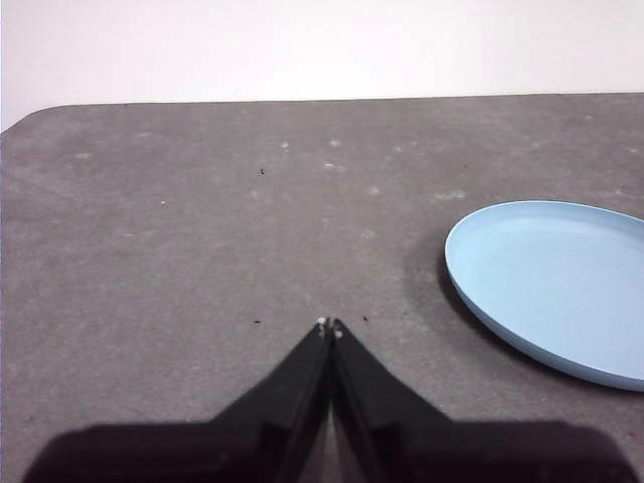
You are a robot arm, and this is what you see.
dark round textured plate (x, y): not in view
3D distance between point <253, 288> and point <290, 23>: 51 centimetres
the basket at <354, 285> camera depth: can't see any basket
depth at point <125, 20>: 67 centimetres
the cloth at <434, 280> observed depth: not in view
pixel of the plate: <554, 286>
